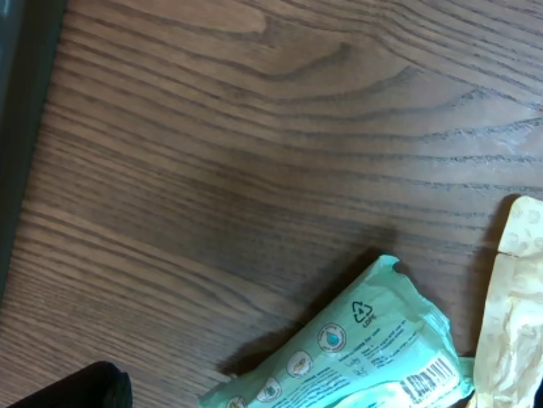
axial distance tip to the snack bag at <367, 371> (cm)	7.5
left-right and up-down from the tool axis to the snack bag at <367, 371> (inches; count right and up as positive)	(+0.8, -2.6)
